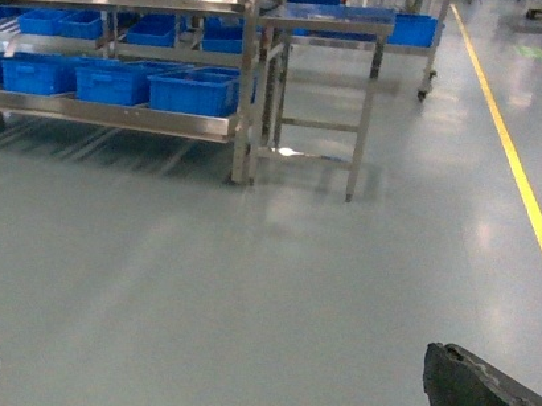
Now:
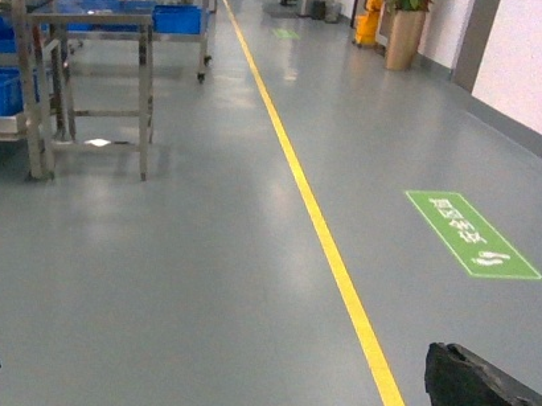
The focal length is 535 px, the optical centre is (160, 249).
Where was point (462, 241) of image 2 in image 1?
out of view
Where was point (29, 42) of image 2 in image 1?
[255, 45]
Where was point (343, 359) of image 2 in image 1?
out of view
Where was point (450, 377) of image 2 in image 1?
on the gripper
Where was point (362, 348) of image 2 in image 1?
out of view
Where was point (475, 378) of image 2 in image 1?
on the gripper
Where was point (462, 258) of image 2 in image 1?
out of view
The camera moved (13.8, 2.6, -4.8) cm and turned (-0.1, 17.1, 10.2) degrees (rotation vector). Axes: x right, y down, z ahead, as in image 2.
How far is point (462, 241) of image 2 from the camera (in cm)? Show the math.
Match in image 1: out of view, so can't triangulate
Depth by eye: about 216.7 cm
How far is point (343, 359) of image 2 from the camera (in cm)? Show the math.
Match in image 1: out of view, so can't triangulate
Depth by eye: about 156.1 cm
